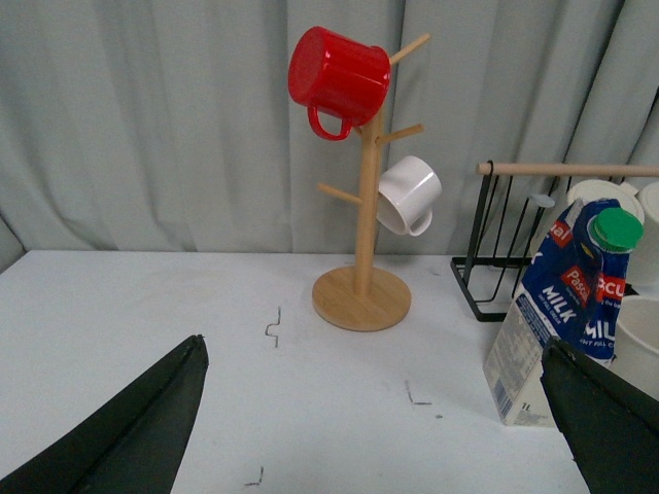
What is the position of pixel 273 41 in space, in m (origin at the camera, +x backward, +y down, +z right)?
(-0.450, -0.233, -0.062)

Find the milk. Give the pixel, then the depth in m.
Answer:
(561,314), 0.332 m

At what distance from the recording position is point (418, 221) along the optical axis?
0.515 m

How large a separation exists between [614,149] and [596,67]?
108mm

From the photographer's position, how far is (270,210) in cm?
57.3

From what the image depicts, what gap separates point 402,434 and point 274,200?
336mm

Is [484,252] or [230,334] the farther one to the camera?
[484,252]

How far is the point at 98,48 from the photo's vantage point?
1.433 ft

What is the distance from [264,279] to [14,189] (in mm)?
357

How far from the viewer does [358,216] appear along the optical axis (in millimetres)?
466

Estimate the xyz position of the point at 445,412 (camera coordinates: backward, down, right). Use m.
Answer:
(-0.390, 0.152, 0.110)

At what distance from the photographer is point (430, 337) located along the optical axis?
0.479 m

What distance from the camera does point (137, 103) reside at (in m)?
0.484

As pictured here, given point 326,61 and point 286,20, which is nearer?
point 326,61

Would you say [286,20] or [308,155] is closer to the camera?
[286,20]

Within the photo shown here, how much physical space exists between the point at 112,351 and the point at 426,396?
340 mm

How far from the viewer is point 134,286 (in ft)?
1.808

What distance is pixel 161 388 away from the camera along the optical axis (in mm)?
78
